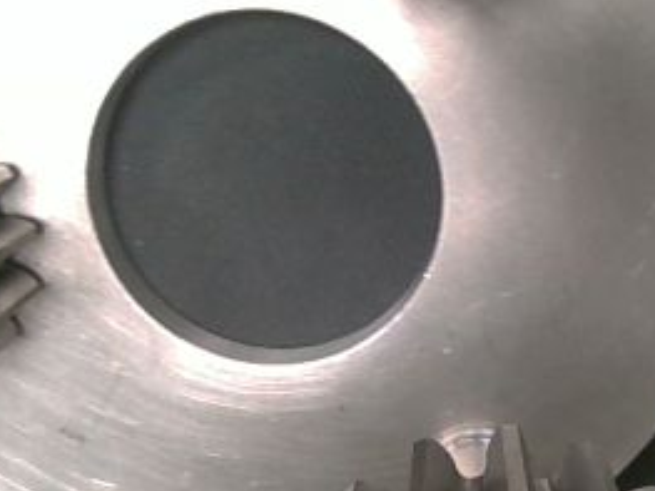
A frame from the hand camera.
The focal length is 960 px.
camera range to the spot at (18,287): 13.8 centimetres
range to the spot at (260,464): 14.9 centimetres
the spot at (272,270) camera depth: 14.7 centimetres
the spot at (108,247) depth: 14.4 centimetres
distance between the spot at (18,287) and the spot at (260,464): 4.4 centimetres
